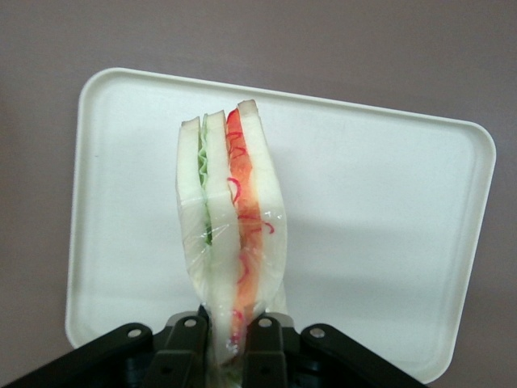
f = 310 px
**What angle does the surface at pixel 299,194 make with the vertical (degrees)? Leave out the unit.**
90

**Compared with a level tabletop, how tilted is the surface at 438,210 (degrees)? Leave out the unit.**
0

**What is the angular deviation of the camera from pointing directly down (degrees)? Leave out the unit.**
7

